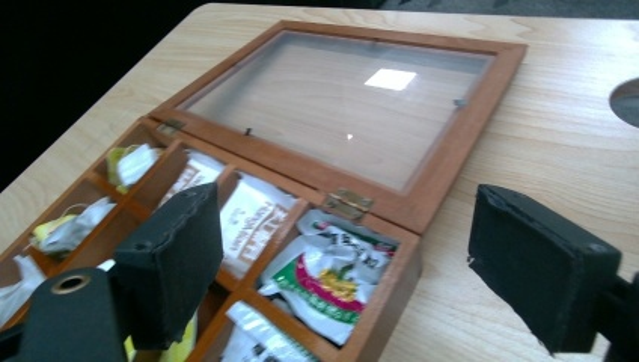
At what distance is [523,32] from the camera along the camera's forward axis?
0.913 ft

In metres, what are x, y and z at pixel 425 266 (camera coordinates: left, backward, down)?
(-0.065, -0.198, 0.052)

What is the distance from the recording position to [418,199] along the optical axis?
172 millimetres

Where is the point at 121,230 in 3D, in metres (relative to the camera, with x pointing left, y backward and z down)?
(0.143, -0.236, 0.036)

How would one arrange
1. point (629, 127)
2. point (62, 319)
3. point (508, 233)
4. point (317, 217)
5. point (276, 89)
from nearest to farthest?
point (62, 319), point (508, 233), point (317, 217), point (629, 127), point (276, 89)

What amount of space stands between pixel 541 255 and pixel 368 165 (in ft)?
0.604

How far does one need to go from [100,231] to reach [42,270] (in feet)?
0.142

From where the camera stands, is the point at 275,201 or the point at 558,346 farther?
the point at 275,201

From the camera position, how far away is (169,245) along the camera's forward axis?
6.7 cm

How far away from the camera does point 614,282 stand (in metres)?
0.061

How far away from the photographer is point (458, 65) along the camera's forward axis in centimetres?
27.9

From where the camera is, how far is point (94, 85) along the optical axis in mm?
532

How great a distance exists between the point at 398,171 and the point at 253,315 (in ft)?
0.463

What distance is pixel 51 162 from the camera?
388 mm

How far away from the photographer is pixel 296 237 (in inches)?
7.25

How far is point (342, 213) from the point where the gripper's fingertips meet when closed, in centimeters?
6.4

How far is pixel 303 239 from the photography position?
0.184m

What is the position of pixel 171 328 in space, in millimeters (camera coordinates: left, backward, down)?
(30, -67, 30)

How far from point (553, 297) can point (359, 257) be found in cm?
10.6

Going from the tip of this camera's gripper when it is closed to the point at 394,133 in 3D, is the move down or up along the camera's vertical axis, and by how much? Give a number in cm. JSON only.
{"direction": "up", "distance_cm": 4.4}

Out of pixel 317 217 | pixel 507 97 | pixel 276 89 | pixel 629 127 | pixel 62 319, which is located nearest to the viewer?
pixel 62 319

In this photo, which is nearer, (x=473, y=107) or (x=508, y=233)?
(x=508, y=233)

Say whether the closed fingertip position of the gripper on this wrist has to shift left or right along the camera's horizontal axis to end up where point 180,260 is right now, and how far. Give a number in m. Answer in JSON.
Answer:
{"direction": "left", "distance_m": 0.039}

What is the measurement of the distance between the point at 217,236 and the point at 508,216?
0.241ft

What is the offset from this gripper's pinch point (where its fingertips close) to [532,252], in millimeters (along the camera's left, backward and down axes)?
(-37, 42, 9)

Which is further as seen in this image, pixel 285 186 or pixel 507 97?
pixel 507 97

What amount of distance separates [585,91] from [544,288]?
0.232 meters
